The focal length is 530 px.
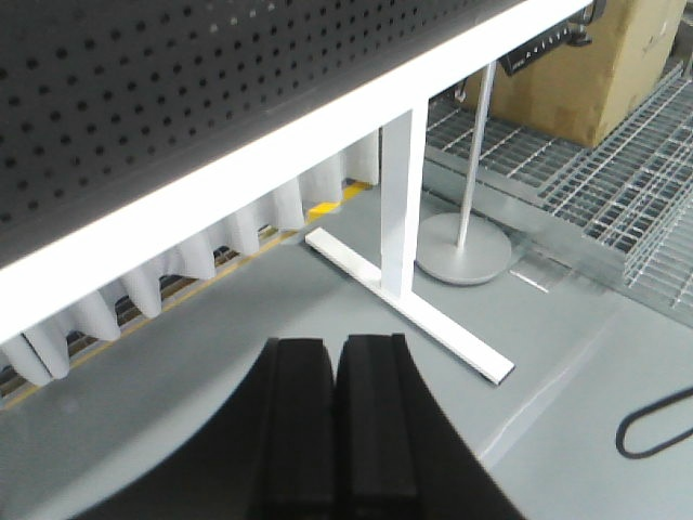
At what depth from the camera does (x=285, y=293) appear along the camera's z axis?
1.436 m

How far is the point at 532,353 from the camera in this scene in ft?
4.140

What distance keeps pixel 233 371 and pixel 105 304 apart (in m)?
0.341

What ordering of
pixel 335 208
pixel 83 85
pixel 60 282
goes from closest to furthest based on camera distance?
pixel 83 85 → pixel 60 282 → pixel 335 208

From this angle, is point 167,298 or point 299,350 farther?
point 167,298

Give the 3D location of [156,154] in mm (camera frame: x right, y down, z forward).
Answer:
(-123, -58, 374)

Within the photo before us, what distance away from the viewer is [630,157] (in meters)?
1.566

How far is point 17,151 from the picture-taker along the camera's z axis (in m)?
0.308

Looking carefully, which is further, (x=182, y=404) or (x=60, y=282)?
(x=182, y=404)

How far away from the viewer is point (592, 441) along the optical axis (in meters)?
1.103

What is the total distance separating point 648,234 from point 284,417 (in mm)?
1499

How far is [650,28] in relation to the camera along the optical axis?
1385mm

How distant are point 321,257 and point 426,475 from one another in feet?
4.774

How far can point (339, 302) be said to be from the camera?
4.612 feet

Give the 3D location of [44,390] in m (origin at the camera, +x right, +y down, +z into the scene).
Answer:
(-0.667, 0.352, 1.252)

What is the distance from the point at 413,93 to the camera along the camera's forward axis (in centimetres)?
50.8

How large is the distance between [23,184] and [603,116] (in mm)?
1462

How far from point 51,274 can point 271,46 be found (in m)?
0.218

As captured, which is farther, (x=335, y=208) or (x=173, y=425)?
(x=335, y=208)

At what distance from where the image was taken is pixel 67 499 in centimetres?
106.4

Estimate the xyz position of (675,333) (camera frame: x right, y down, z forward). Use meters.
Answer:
(0.808, 0.226, 1.286)

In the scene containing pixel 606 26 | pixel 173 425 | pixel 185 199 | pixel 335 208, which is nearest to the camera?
pixel 185 199

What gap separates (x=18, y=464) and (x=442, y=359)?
93.6cm
